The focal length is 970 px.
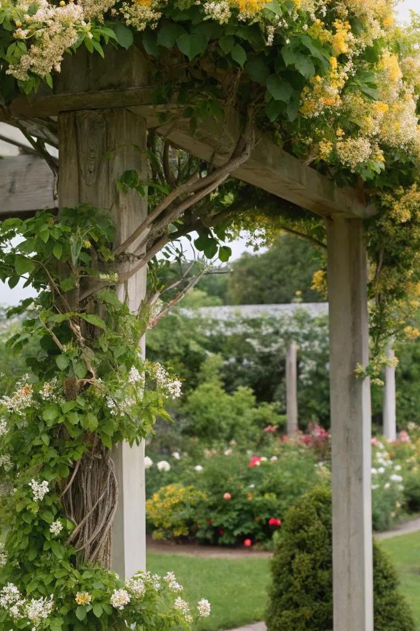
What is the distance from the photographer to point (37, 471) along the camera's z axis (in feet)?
8.54

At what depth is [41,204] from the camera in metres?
5.14

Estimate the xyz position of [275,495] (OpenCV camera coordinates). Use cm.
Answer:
(68, 186, 1009)

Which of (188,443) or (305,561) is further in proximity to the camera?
(188,443)

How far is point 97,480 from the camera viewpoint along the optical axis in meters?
2.71

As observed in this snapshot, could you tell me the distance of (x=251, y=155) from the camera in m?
3.36

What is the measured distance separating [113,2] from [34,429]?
1129 mm

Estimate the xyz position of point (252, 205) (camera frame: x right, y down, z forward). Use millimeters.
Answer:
(189, -490, 4334)

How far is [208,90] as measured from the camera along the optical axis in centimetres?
276

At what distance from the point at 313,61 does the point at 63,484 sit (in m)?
1.34

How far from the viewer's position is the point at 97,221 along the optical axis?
269 cm

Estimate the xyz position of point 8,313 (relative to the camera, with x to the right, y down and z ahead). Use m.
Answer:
(-0.58, -0.01, 2.83)

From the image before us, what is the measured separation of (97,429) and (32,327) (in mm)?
335

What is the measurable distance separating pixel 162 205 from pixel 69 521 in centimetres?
93

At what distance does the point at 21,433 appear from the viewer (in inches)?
104

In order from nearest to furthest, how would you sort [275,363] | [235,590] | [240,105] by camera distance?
1. [240,105]
2. [235,590]
3. [275,363]

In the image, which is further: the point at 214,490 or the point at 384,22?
the point at 214,490

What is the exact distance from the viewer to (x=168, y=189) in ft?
10.3

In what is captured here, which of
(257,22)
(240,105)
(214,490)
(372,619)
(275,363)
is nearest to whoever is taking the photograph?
(257,22)

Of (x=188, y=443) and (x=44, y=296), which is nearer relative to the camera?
(x=44, y=296)

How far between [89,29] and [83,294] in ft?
2.32

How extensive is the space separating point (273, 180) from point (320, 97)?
843 millimetres

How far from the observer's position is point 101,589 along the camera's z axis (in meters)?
2.56
